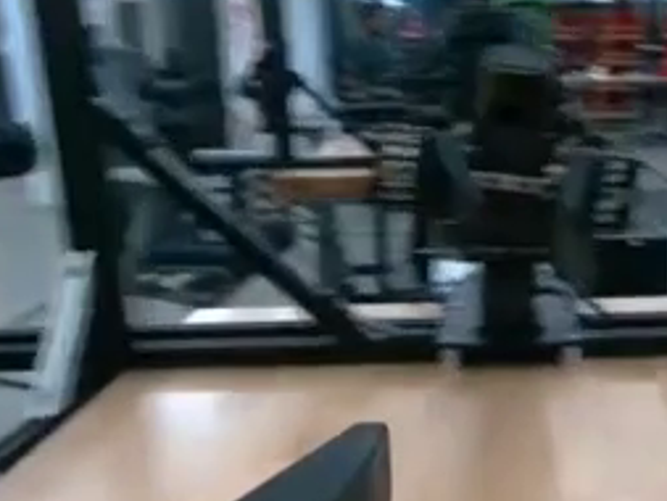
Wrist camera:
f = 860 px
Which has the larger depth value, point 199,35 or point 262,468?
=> Point 199,35
